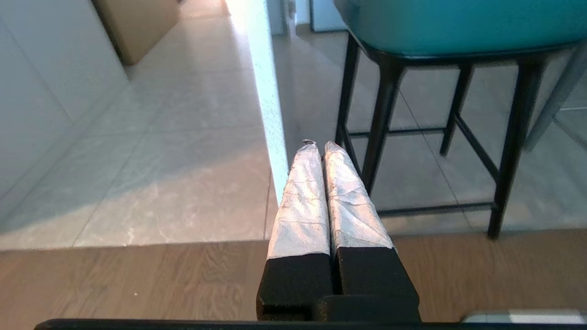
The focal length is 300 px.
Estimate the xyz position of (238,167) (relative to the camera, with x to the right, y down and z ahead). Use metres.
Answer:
(-0.222, -0.008, 1.153)

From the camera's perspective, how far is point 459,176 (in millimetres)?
1022

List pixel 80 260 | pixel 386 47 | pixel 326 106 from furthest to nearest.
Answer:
pixel 326 106, pixel 80 260, pixel 386 47

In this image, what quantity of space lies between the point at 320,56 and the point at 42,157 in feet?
4.914

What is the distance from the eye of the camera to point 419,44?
0.462m

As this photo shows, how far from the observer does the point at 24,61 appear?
1.134m

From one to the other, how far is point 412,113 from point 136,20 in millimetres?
1946

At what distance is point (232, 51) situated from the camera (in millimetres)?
2019

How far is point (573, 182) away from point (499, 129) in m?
0.323

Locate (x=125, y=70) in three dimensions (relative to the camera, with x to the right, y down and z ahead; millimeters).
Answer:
(-1133, -657, 1962)

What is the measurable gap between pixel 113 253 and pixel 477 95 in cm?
161.9

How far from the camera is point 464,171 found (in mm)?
1038

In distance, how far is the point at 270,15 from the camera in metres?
0.507

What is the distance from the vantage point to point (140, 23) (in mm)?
2093

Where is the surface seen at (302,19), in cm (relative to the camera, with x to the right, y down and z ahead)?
(4.9, -109.7, 215.9)

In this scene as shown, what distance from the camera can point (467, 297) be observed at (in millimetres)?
731

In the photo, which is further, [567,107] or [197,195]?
[567,107]

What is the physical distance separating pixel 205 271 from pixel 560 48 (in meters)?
0.908

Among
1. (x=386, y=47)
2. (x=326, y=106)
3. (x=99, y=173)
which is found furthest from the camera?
(x=326, y=106)

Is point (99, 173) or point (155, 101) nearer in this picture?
point (99, 173)

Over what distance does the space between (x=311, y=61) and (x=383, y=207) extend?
1.167 metres

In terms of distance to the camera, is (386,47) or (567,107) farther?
(567,107)

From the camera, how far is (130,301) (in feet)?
2.568
